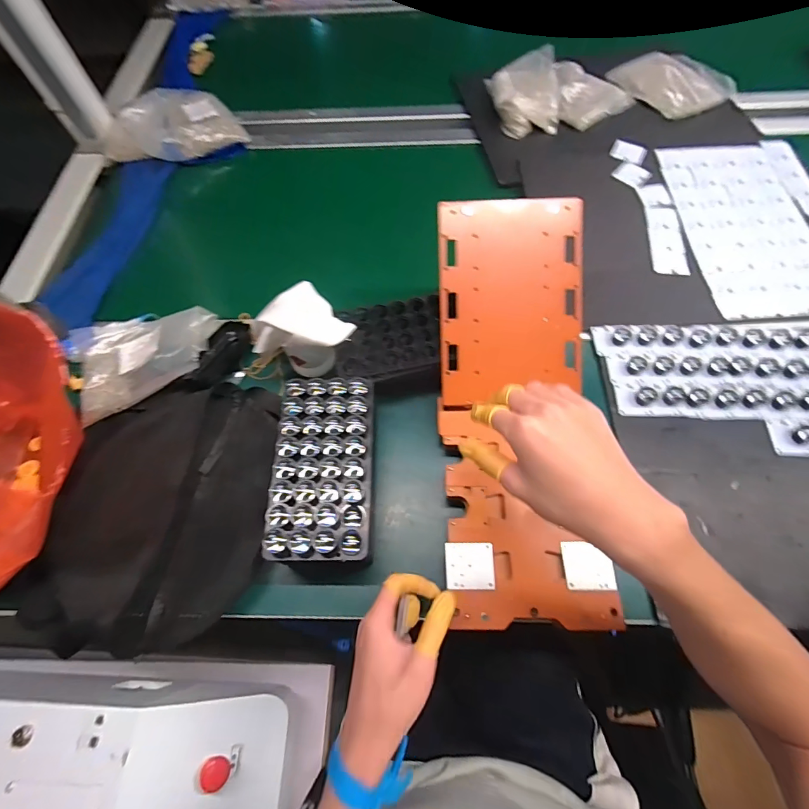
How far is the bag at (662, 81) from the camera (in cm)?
78.1
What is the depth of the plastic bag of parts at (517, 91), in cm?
76.7
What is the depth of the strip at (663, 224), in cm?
64.8
